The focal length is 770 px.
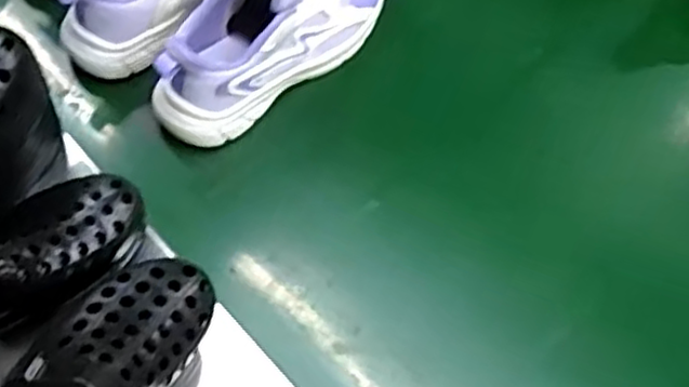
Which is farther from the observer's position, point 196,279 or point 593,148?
point 593,148

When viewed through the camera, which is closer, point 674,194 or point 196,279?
point 196,279

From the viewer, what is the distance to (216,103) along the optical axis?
0.617 meters

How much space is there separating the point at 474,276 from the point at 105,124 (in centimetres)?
36.3

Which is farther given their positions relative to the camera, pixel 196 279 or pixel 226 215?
pixel 226 215

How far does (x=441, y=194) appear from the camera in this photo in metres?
0.659

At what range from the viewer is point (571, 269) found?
64.2 centimetres

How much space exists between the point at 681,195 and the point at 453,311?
0.710 ft

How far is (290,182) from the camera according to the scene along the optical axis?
25.96 inches

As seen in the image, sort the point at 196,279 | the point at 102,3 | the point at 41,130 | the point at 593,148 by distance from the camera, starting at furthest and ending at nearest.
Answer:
the point at 593,148 > the point at 102,3 > the point at 41,130 > the point at 196,279

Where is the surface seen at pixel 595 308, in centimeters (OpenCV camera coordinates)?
(19.5, 9.0, 63.4)

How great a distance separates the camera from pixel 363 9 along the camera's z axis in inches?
27.37

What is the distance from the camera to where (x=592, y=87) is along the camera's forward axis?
709mm

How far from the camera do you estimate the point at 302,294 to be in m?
0.623

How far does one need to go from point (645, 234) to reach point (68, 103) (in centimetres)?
49.8

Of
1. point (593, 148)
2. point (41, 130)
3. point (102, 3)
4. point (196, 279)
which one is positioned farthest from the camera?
point (593, 148)

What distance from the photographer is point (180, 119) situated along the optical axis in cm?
62.7

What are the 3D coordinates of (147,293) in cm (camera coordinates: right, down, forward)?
(-12.3, 6.2, 47.0)

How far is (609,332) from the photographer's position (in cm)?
62.9

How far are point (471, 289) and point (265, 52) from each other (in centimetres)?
25.1

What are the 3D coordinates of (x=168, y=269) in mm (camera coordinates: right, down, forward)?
(-113, 49, 484)

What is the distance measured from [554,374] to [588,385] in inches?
1.03

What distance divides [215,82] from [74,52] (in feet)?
0.480
